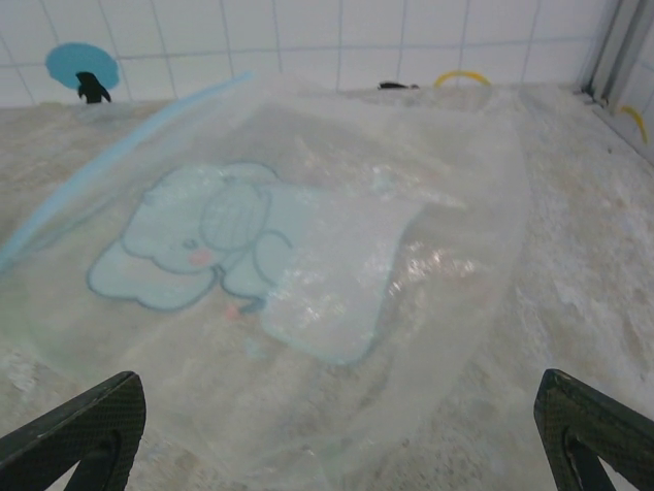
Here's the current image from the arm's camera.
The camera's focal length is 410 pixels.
Is the zip-top bag located at [306, 256] more in the foreground than the zipper located at [110, 153]? Return a boolean. Answer: true
The point at [138, 95] and the point at [220, 119]: which one is nearer to the camera? Answer: the point at [220, 119]
Which has the larger depth value, the point at [591, 62] or the point at [530, 392]? Answer: the point at [591, 62]
